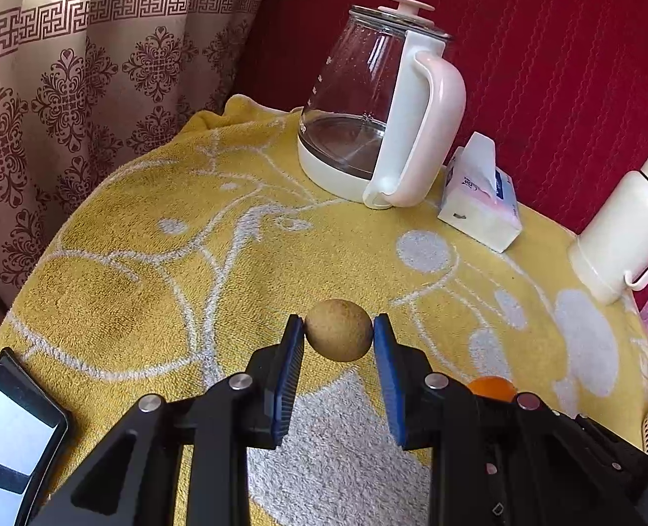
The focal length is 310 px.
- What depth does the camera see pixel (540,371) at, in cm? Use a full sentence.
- The distance between the lens and pixel (540,371) is 20.6 cm.
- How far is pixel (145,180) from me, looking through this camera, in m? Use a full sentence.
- From the lens, pixel (145,180) is about 0.228 m away.
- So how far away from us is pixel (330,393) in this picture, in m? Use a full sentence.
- From the viewpoint of this photo, pixel (330,393) is 0.169 m away.
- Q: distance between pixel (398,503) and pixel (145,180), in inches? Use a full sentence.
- The real-world distance between pixel (398,503) and pixel (145,180) is approximately 11.8 in.
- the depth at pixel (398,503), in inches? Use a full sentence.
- Pixel (398,503) lies at roughly 5.0 in from the camera.
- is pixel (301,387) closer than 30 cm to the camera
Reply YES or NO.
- YES.
